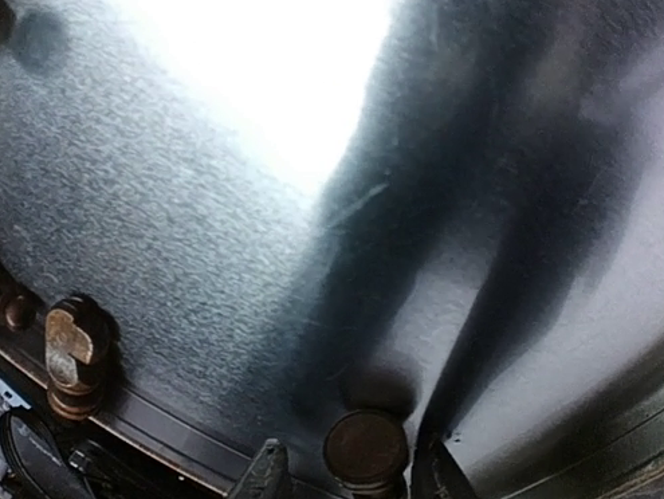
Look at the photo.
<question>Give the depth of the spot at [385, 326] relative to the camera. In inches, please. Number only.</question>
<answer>3.0</answer>
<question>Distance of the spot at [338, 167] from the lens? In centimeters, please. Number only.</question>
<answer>6.0</answer>
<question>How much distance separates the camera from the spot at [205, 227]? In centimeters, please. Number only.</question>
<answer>7.5</answer>
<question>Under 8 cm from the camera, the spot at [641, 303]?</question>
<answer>Yes.</answer>
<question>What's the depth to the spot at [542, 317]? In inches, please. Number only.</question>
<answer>2.6</answer>
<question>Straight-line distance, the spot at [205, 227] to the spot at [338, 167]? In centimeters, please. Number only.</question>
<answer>2.7</answer>
